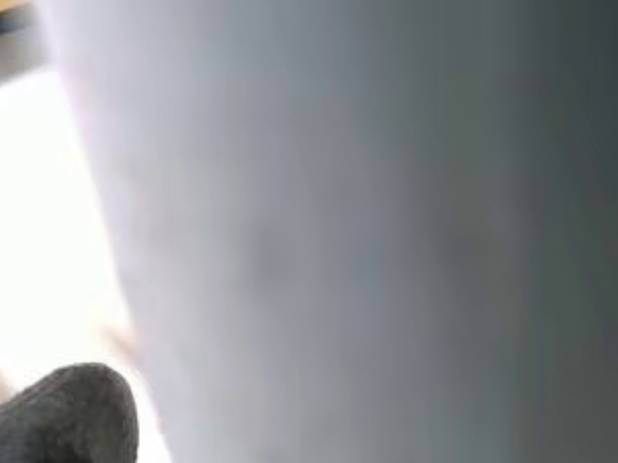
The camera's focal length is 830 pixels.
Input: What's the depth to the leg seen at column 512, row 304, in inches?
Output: around 2.1 inches
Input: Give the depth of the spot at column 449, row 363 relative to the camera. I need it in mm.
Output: around 57 millimetres
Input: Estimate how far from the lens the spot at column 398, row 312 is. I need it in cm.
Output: around 5.7 centimetres
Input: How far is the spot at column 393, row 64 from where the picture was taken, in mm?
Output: around 46 millimetres
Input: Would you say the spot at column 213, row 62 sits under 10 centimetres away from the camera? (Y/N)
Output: Y
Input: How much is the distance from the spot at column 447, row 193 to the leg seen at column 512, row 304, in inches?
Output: around 0.3 inches
